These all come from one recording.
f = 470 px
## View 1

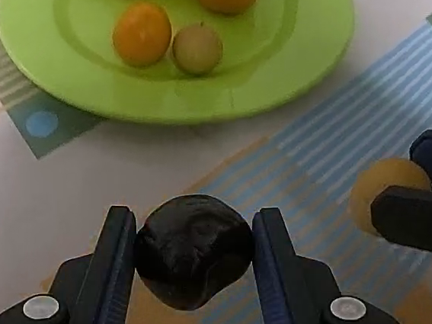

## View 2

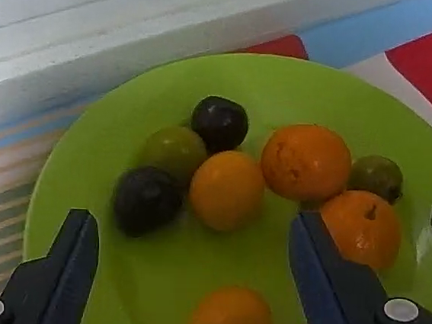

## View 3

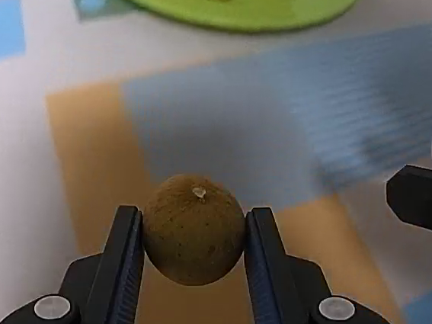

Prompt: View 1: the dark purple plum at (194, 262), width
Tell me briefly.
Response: Somewhere near 3.0 centimetres.

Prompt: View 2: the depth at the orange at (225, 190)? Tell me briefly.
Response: Roughly 19.3 centimetres from the viewpoint.

